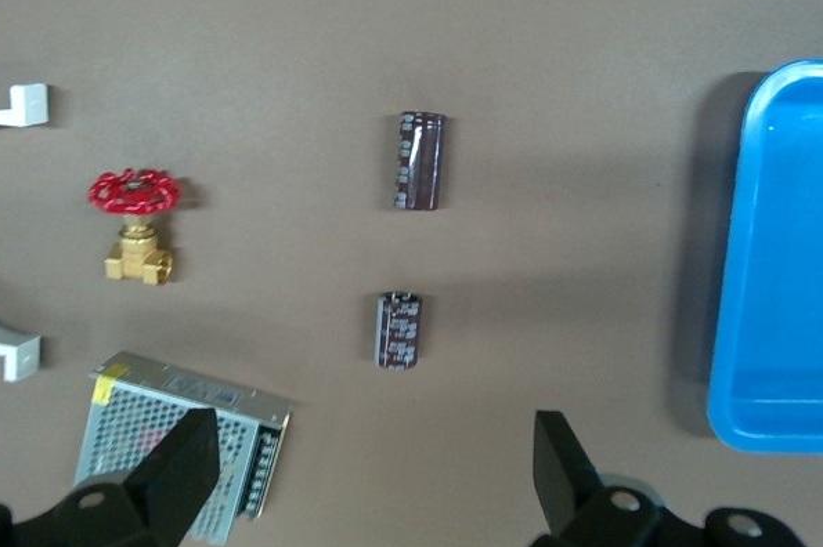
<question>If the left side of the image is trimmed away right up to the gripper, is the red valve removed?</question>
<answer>yes</answer>
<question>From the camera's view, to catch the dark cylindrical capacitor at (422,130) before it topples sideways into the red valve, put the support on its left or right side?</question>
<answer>left</answer>
